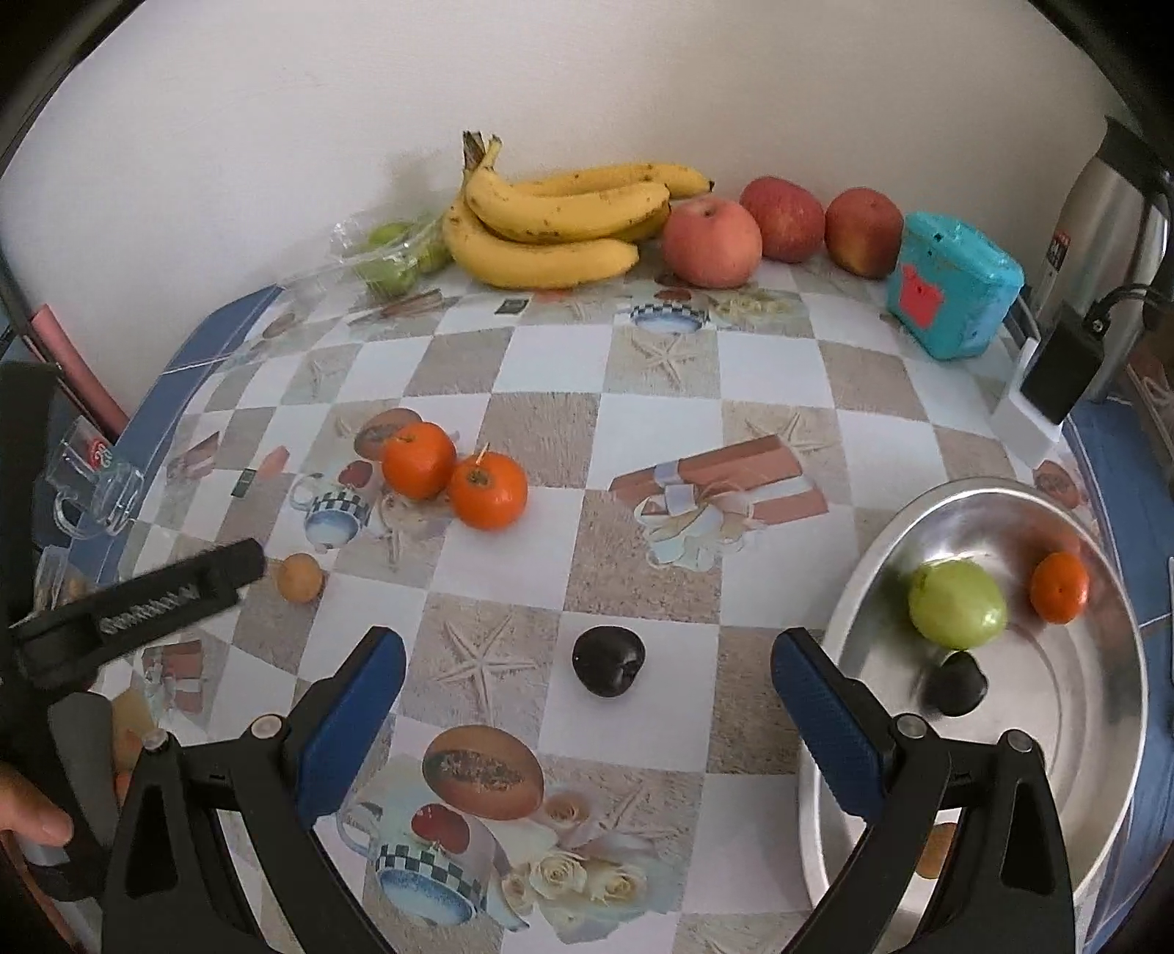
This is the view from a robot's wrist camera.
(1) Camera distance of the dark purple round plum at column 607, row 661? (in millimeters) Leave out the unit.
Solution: 157
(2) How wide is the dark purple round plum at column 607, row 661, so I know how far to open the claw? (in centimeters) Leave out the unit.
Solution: 2.6
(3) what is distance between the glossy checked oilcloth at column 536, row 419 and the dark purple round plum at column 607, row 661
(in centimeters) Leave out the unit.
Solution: 14.2
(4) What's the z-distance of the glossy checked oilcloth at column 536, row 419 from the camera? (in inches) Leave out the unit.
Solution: 9.7
